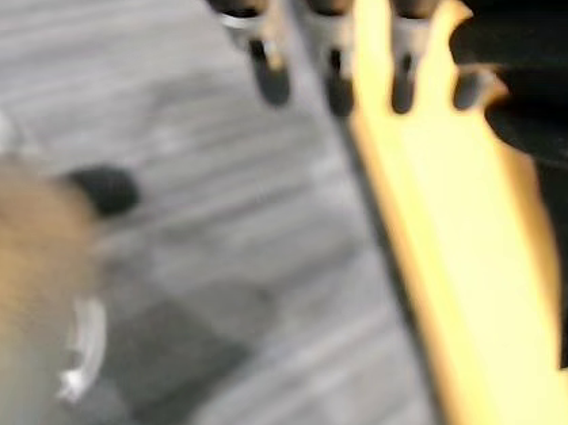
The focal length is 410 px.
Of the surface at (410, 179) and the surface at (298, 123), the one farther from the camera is the surface at (298, 123).
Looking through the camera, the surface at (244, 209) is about 569 mm away.
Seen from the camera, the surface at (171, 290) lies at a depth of 547 mm.
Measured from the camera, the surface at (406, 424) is 632 mm away.
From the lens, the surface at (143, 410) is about 539 mm away.
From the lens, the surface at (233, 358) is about 566 mm away.
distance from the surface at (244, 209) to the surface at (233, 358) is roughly 196 mm
